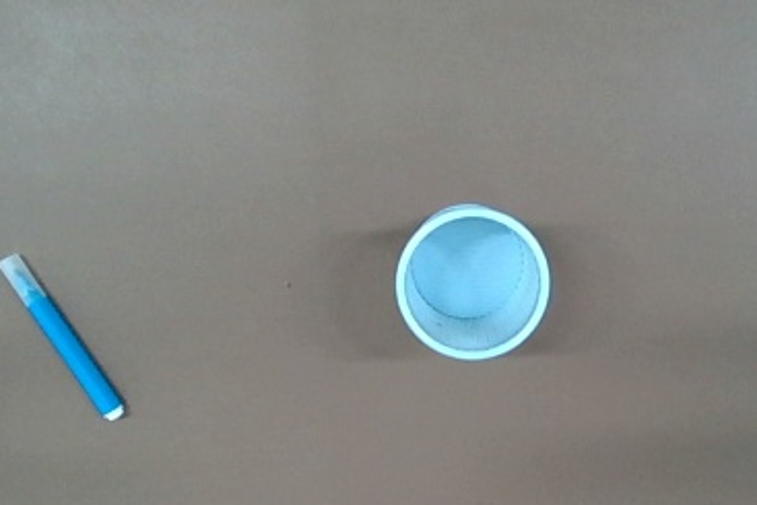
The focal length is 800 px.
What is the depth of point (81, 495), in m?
0.600
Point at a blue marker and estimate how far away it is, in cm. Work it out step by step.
Location: (19, 275)
Edges: (7, 258), (118, 417)
Apparent size = sqrt((118 - 7)^2 + (417 - 258)^2) = 194 px
Actual size: about 13.3 cm
Depth = focal length * actual size / apparent size = 800 * 13.3 / 194 = 54.8 cm
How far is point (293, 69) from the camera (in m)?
0.525
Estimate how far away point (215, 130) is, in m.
0.534
